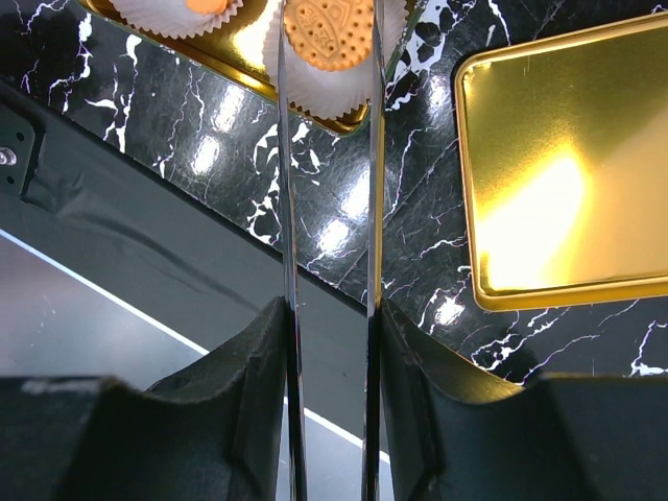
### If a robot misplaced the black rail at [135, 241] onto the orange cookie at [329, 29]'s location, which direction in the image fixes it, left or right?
left

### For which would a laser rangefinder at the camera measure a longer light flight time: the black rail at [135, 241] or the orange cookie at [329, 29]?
the black rail

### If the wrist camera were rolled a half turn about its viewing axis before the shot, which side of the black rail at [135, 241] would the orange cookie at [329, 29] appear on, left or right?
left

